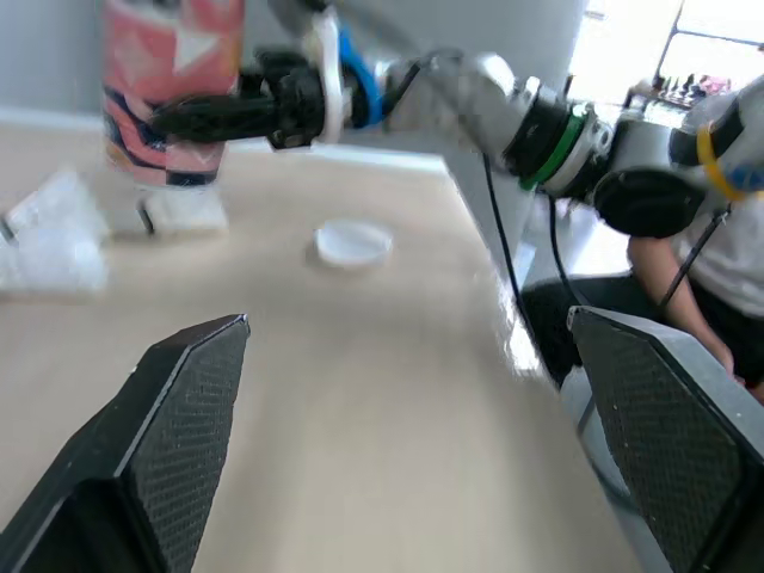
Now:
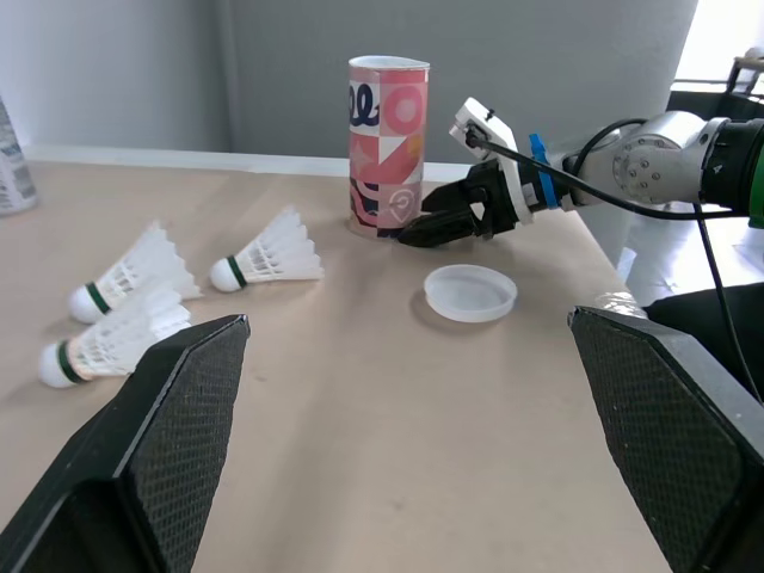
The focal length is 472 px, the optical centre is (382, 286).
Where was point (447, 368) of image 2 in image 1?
[325, 296]
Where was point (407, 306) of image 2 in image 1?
[299, 253]
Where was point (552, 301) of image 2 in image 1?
[421, 254]
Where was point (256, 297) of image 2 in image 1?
[163, 241]
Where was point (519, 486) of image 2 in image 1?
[368, 370]
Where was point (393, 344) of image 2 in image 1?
[282, 279]
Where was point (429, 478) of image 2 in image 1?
[298, 365]
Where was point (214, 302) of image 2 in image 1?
[123, 243]
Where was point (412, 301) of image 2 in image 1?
[304, 249]
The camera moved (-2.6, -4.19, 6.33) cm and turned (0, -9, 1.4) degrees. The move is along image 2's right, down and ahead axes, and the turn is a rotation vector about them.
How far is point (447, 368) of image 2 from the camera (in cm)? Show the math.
In image 1: (325, 296)
Lens distortion: small
Corrected for the turn = (325, 296) rotated by (0, 9, -1.4) degrees = (400, 296)
Parallax in y = 296 - 368 = -72 px
Pixels from centre = 296 - 286 = 10 px
Depth = (focal length · move down - pixels from centre · move ahead) / parallax = (472 · (-4.19) - 10 · 6.33) / (-72) = (-1977.68 - 63.3) / (-72) = -2040.98 / (-72) = 28.3 cm
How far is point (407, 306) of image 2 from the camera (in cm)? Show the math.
In image 1: (299, 253)
Lens distortion: small
Corrected for the turn = (299, 253) rotated by (0, 9, -1.4) degrees = (373, 255)
Parallax in y = 255 - 306 = -51 px
Pixels from centre = 255 - 286 = -31 px
Depth = (focal length · move down - pixels from centre · move ahead) / parallax = (472 · (-4.19) - (-31) · 6.33) / (-51) = (-1977.68 - (-196.23)) / (-51) = -1781.45 / (-51) = 34.9 cm
